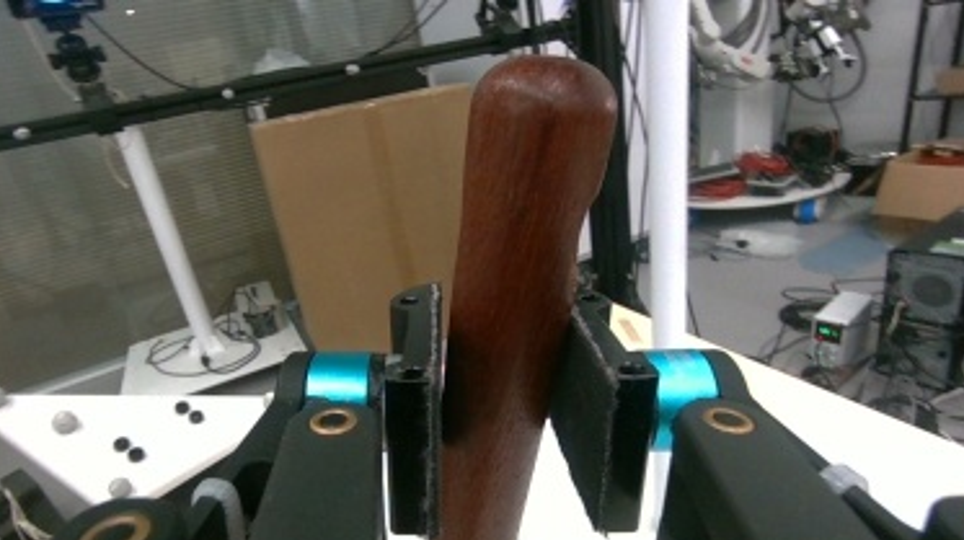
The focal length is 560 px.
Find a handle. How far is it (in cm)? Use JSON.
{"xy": [528, 195], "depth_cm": 8.2}
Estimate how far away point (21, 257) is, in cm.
237.7
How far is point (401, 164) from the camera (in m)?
1.992
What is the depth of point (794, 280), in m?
2.161
